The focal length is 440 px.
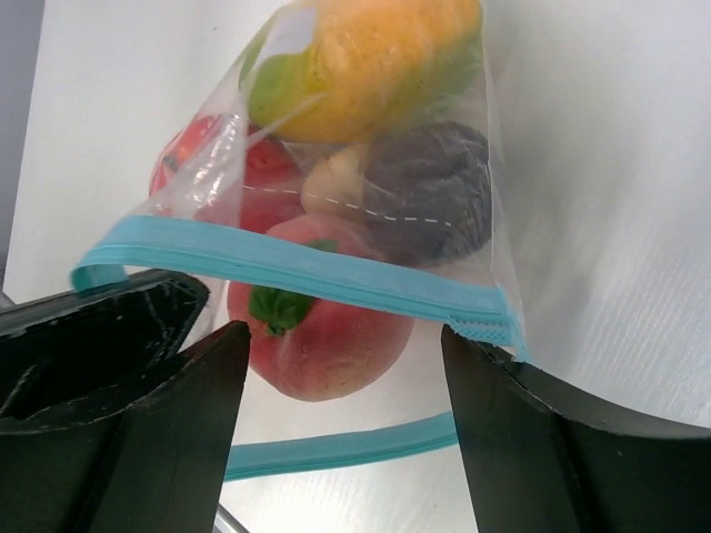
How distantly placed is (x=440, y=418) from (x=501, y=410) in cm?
11.9

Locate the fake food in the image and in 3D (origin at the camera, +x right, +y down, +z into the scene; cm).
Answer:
(367, 67), at (0.4, -7.4, 15.8)

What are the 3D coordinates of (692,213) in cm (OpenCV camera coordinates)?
(12.0, -2.0, 15.3)

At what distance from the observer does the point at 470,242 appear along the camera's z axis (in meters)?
0.19

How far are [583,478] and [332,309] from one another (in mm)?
92

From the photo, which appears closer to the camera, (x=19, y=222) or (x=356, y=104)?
(x=356, y=104)

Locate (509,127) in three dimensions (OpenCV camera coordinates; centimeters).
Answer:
(6.7, -6.2, 18.7)

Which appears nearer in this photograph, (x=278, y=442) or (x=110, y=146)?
(x=278, y=442)

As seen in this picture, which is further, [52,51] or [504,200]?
[52,51]

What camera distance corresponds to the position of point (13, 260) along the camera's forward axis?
0.47 meters

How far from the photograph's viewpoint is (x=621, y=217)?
16.5 centimetres

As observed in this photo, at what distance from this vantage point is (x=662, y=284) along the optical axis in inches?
6.21

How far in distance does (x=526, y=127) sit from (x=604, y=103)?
3.0cm

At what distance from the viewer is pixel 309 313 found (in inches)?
5.55

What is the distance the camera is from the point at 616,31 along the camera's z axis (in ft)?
0.54

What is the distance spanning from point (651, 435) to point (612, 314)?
12.7cm

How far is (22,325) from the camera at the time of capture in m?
0.09

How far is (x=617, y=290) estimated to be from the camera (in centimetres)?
16.6
